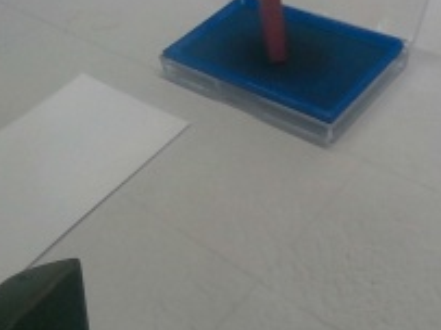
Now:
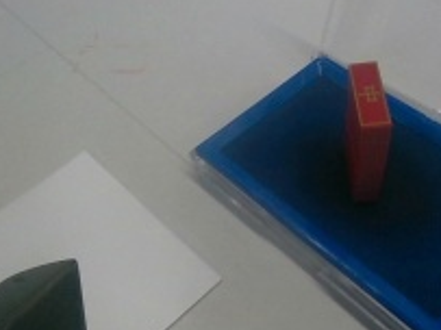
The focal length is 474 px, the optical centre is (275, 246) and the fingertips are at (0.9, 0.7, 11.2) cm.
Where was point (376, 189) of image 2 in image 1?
[284, 54]
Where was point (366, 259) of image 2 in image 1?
[281, 88]
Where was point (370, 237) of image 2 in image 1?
[282, 78]
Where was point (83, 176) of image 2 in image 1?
[83, 87]
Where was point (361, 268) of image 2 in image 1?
[279, 91]
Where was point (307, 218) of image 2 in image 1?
[242, 75]
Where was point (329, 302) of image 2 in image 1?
[262, 124]
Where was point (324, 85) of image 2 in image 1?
[246, 10]
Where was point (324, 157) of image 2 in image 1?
[250, 45]
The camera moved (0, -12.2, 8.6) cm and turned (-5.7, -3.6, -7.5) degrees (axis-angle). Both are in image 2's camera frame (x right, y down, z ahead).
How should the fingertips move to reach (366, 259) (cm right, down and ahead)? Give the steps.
Same point in image 1: (281, 88)
Lens distortion: small
With the camera's turn undone = (281, 88) rotated by (5.7, 3.6, 7.5) degrees = (336, 37)
Shift in y = 37 - 259 = -222 px
Pixels from centre = 37 - 246 = -209 px
Depth = (focal length * move down - pixels from centre * move ahead) / shift = (474 * (-12.2) - (-209) * 8.6) / (-222) = (-5782.8 - (-1797.4)) / (-222) = -3985.4 / (-222) = 18.0 cm
Right of the camera = (x - centre x) * depth / focal length = (366 - 275) * 18.0 / 474 = 3.5 cm
Down from the camera = (y - centre y) * depth / focal length = (259 - 246) * 18.0 / 474 = 0.5 cm
Offset = (right, down, depth) - fingertips = (3.5, 0.5, 18.0) - (0.9, 0.7, 11.2) = (2.6, -0.2, 6.8) cm
Would the fingertips close on that exact spot? no
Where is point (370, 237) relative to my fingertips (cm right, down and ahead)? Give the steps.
Same point in image 1: (282, 78)
Lens distortion: small
With the camera's turn undone = (282, 78) rotated by (5.7, 3.6, 7.5) degrees = (339, 27)
Shift in y = 27 - 237 = -210 px
Pixels from centre = 27 - 246 = -219 px
Depth = (focal length * move down - pixels from centre * move ahead) / shift = (474 * (-12.2) - (-219) * 8.6) / (-210) = (-5782.8 - (-1883.4)) / (-210) = -3899.4 / (-210) = 18.6 cm
Right of the camera = (x - centre x) * depth / focal length = (370 - 275) * 18.6 / 474 = 3.7 cm
Down from the camera = (y - centre y) * depth / focal length = (237 - 246) * 18.6 / 474 = -0.4 cm
Offset = (right, down, depth) - fingertips = (3.7, -0.4, 18.6) - (0.9, 0.7, 11.2) = (2.8, -1.1, 7.4) cm
Would the fingertips close on that exact spot? no
